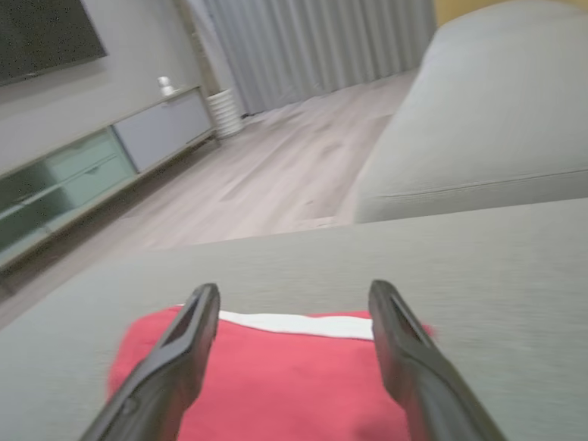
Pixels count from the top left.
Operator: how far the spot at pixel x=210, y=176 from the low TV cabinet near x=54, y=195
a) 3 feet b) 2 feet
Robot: a) 3 feet
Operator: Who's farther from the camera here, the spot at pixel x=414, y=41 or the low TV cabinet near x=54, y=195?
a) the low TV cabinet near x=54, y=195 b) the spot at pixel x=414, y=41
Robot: b) the spot at pixel x=414, y=41
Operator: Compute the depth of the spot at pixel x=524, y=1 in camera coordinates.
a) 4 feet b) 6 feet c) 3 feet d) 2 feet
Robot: b) 6 feet
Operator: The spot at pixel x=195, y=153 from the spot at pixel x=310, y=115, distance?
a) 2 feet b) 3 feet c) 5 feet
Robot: b) 3 feet
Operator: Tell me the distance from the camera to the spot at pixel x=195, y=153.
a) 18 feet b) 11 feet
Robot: b) 11 feet
